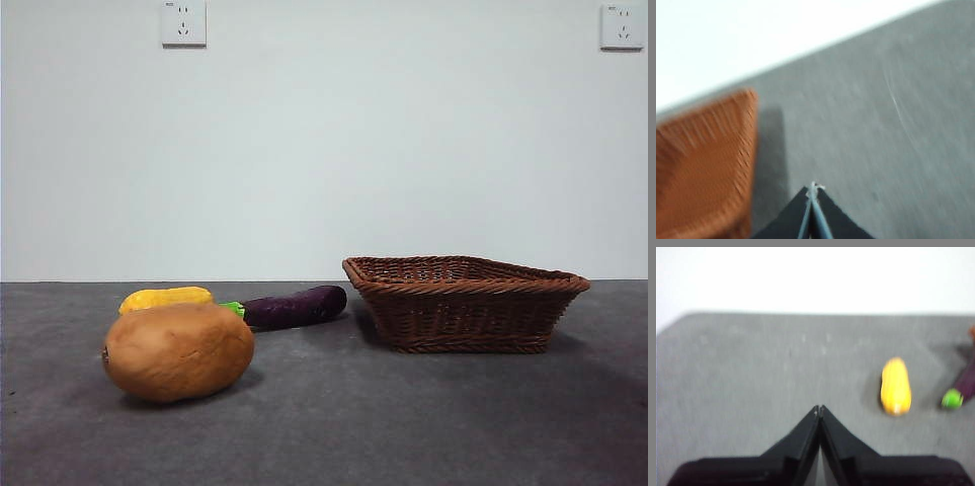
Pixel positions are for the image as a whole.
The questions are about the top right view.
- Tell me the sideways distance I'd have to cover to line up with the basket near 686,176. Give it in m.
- 0.193 m left or so.
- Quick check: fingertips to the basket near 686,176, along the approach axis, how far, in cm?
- 28.6 cm from the fingertips.
